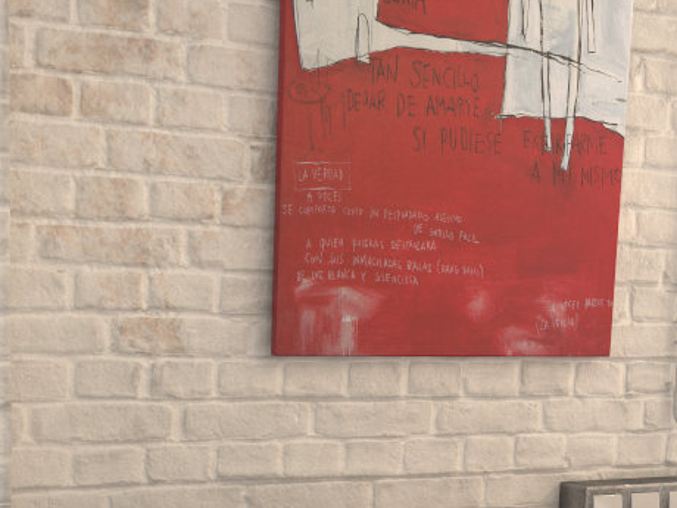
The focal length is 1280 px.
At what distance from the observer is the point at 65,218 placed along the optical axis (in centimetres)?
210

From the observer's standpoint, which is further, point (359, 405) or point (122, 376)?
point (359, 405)

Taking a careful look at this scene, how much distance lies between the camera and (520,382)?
254 centimetres

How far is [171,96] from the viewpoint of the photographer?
7.19 ft

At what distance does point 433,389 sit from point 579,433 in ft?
1.20

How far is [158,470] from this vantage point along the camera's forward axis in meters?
2.16

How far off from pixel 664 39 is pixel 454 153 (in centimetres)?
57

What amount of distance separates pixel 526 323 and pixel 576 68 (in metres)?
0.48

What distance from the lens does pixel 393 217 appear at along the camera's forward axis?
7.75 ft

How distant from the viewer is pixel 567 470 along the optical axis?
260cm

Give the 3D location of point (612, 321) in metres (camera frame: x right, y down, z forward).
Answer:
(0.55, 0.14, 2.65)

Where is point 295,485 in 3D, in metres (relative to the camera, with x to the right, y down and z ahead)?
(-0.08, 0.41, 2.29)

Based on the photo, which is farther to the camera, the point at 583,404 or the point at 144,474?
the point at 583,404

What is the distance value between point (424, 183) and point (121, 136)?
0.57 metres

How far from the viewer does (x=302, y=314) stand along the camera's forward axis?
2268 millimetres

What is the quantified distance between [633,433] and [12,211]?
4.47 ft

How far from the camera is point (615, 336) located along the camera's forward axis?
266cm

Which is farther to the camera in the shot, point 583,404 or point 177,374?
point 583,404

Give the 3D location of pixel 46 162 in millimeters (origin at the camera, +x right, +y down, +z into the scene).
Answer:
(-467, -144, 2084)

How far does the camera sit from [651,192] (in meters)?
2.70

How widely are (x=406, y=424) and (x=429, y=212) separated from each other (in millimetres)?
389

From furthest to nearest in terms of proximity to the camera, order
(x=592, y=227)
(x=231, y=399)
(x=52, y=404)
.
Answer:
(x=592, y=227), (x=231, y=399), (x=52, y=404)

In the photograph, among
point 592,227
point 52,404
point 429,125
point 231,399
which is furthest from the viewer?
point 592,227
